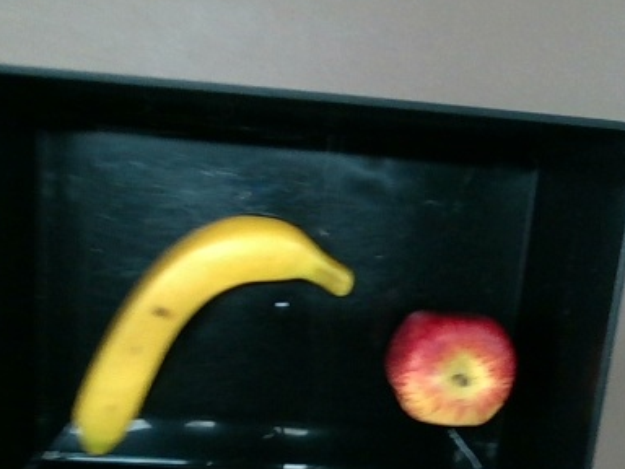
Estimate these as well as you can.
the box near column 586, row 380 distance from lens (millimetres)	323
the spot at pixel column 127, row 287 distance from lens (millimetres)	387
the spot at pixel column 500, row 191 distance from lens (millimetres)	397
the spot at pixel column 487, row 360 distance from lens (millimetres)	340
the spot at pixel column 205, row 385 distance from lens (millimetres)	397
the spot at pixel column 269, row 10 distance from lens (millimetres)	377
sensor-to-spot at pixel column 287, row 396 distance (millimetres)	402
